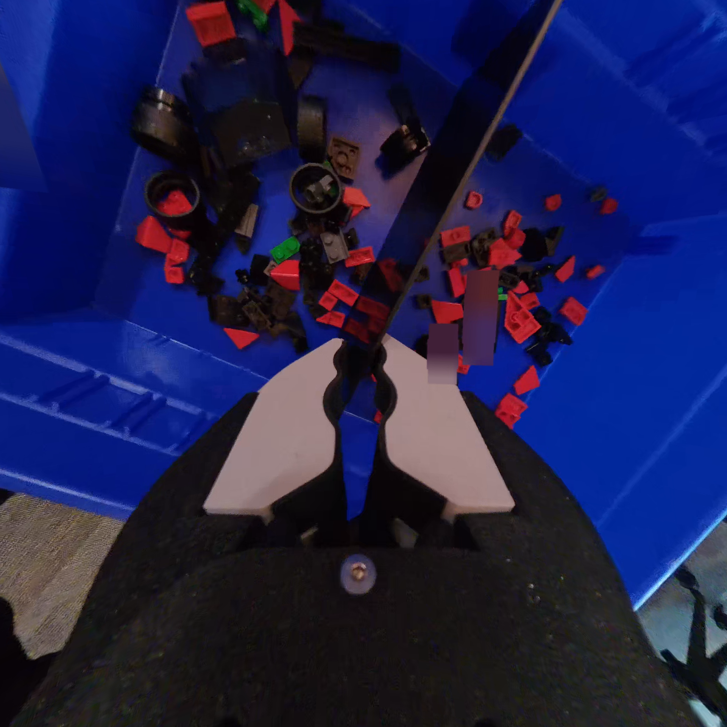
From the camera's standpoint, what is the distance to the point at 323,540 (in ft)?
0.451

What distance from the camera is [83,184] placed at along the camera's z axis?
132 millimetres

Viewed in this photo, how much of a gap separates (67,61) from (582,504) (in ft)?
0.955

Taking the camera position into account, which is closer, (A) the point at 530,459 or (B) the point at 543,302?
(A) the point at 530,459

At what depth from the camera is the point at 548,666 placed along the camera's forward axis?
1.59 inches

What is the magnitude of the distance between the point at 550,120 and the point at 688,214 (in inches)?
3.61

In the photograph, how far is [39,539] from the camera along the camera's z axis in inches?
38.15

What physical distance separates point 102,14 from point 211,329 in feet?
0.409

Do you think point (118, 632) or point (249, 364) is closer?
point (118, 632)

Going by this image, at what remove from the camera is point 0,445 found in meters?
0.097

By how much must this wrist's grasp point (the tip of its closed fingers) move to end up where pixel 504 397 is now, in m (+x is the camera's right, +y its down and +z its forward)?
(0.100, 0.034, 0.070)

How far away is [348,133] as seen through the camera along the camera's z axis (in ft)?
0.505

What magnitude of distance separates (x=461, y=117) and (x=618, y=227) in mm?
130

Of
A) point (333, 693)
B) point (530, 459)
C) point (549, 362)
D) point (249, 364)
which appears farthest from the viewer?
point (549, 362)

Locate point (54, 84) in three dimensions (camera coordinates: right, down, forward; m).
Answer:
(-0.106, -0.096, 0.105)

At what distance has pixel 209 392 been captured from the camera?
159 millimetres

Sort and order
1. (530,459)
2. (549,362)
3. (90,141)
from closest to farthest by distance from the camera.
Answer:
1. (530,459)
2. (90,141)
3. (549,362)

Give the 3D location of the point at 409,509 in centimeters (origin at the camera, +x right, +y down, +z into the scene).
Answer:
(1.1, 3.4, 7.0)

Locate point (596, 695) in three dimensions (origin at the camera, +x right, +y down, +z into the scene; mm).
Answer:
(29, 42, 38)

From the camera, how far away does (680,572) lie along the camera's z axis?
1.299 m

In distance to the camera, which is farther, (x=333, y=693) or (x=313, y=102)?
(x=313, y=102)

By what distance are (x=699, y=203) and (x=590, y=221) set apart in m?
0.044

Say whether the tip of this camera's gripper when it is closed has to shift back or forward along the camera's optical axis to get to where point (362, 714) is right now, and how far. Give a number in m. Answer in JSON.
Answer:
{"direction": "back", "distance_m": 0.107}

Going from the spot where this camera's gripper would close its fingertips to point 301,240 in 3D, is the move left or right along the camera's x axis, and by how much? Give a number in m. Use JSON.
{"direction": "left", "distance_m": 0.032}

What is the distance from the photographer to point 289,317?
17.6cm

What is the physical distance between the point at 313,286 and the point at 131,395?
10.2 centimetres

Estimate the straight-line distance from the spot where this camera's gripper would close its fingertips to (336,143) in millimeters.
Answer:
101
